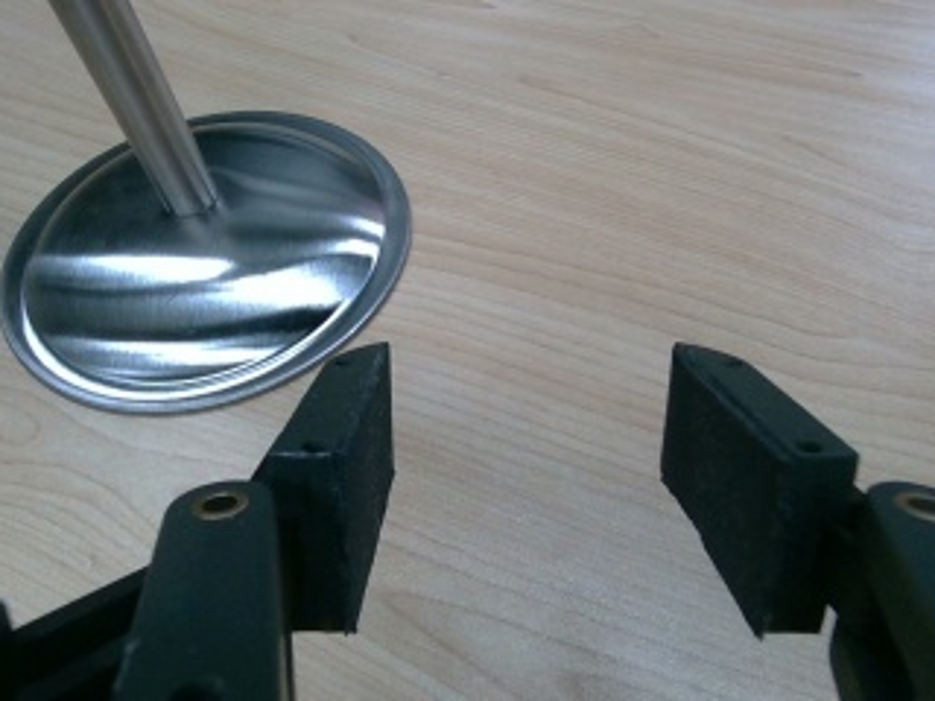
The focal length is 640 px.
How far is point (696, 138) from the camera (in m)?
0.260
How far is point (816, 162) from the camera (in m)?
0.251
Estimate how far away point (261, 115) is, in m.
0.270
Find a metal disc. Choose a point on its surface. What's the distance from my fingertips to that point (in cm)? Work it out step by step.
Where the fingertips would meet: pixel (525, 387), depth ≈ 11.2 cm
Metal disc: pixel (168, 313), depth ≈ 21.0 cm
Ahead = object depth − fingertip depth = 21.0 − 11.2 = 9.8 cm
Right of the fingertips ≈ -11.1 cm
Down from the fingertips ≈ -1.9 cm
Distance = √(ahead² + right² + down²) = √(9.8² + (-11.1)² + (-1.9)²) = 14.9 cm
